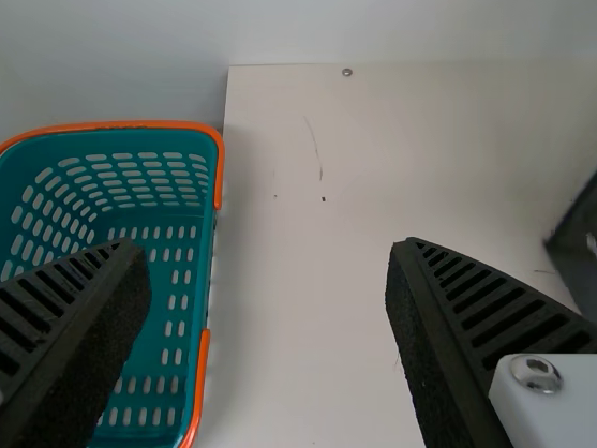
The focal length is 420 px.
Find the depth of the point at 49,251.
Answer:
roughly 49.6 centimeters
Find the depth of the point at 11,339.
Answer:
roughly 7.8 centimeters
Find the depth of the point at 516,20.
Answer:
roughly 53.9 centimeters
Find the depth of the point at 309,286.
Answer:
roughly 45.6 centimeters
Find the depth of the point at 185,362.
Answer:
roughly 49.7 centimeters
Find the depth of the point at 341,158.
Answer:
roughly 52.8 centimeters
